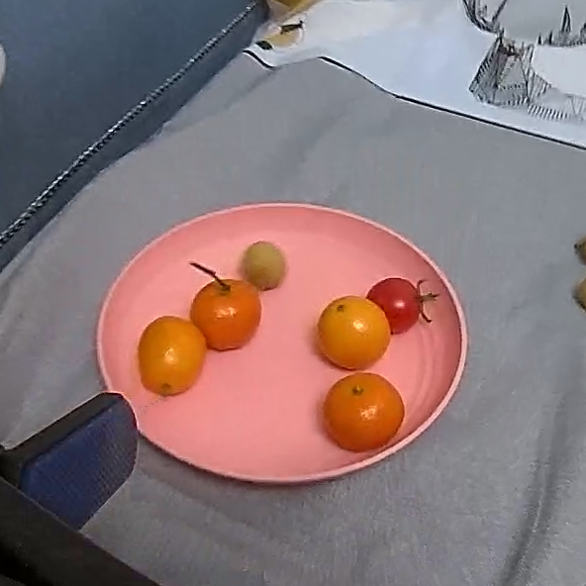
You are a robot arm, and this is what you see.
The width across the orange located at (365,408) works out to 3.9 cm.
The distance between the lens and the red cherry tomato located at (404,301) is 41.1 cm.
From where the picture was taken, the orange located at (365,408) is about 34.6 cm away.
